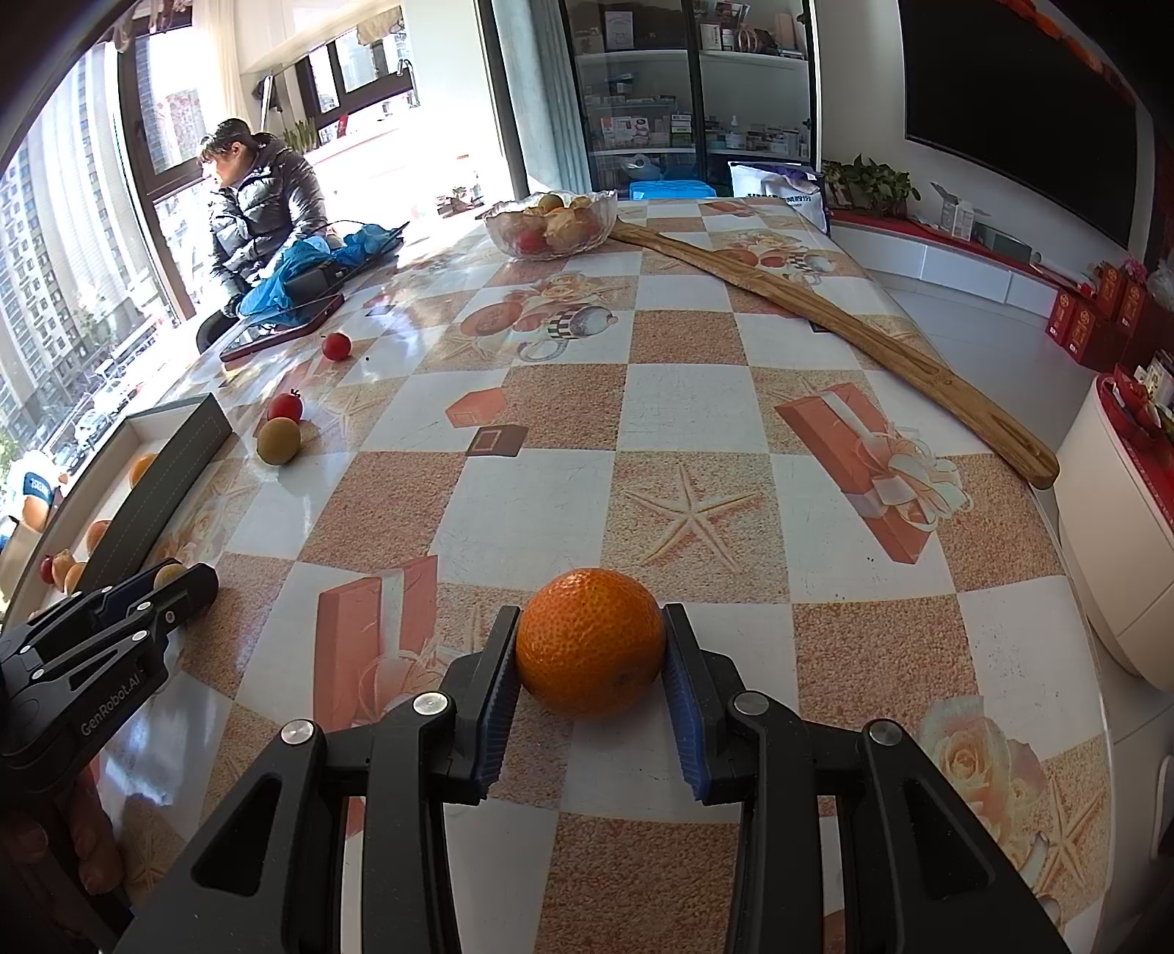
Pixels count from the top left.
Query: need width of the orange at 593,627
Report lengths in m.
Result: approx. 0.033 m
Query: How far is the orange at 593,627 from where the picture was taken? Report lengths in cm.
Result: approx. 9.3 cm
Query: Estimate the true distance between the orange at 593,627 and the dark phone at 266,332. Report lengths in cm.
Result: approx. 48.3 cm
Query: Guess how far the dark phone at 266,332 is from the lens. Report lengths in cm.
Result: approx. 36.3 cm
